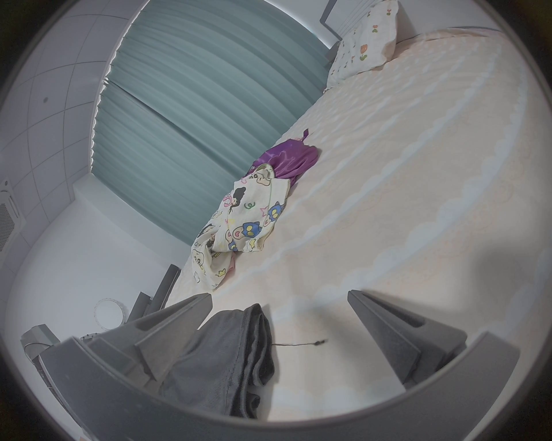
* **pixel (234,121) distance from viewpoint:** 128.9cm
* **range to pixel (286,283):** 15.6cm
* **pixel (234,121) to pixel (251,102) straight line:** 25.8cm
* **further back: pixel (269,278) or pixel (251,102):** pixel (251,102)
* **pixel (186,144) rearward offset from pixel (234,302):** 119.2cm
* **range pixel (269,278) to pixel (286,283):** 3.5cm
